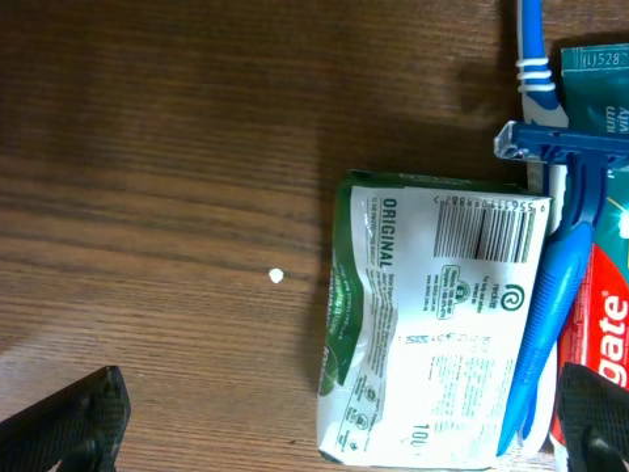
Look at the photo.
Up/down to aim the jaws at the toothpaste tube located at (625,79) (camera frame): Up
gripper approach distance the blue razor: 3.6cm
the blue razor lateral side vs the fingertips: Right
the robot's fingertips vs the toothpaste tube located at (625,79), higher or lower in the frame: Lower
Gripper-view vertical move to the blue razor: Up
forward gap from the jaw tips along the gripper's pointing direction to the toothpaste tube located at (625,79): 5.5cm
